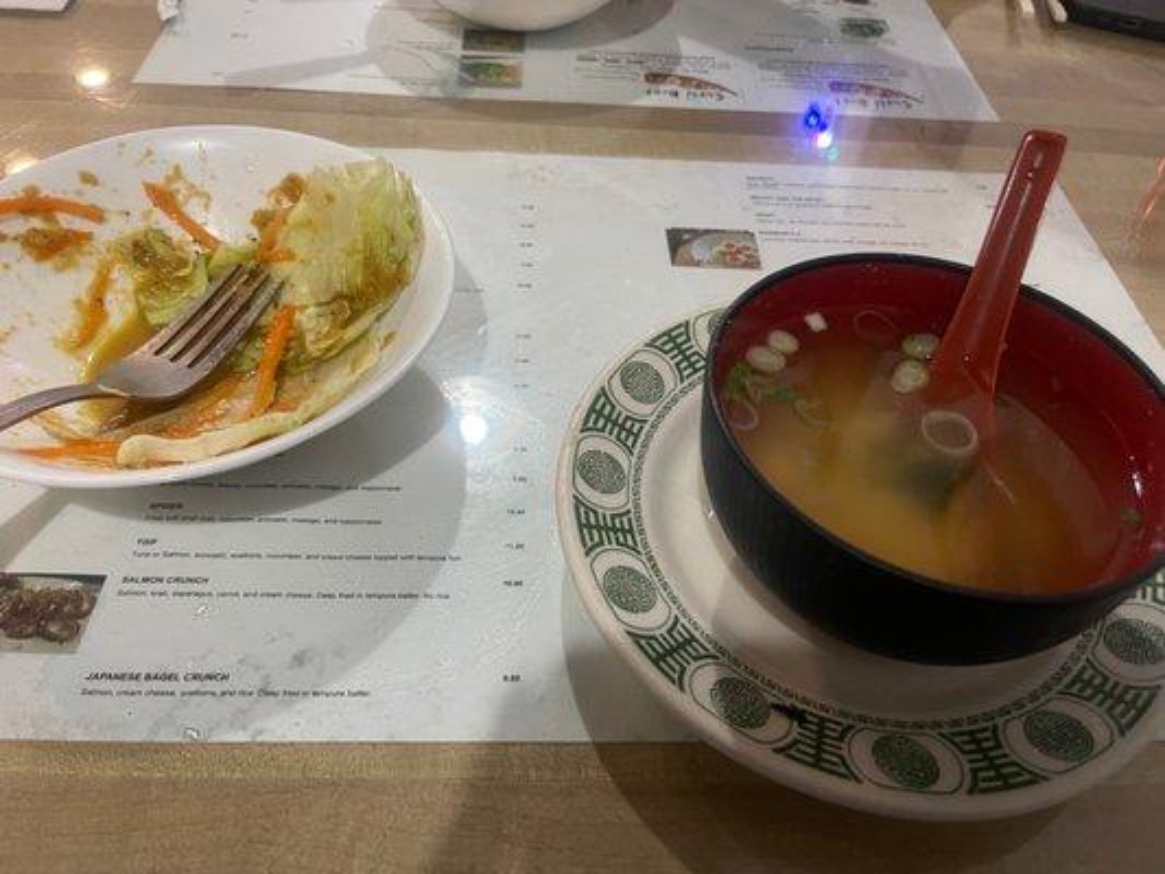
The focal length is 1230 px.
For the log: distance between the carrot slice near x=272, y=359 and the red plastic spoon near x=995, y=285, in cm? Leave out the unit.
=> 21.6
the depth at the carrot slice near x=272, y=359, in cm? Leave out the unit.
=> 38.7
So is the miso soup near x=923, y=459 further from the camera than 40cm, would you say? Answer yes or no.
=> No
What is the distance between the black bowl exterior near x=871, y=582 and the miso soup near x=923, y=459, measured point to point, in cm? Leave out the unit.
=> 7.4
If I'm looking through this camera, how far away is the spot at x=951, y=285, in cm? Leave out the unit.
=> 33.5
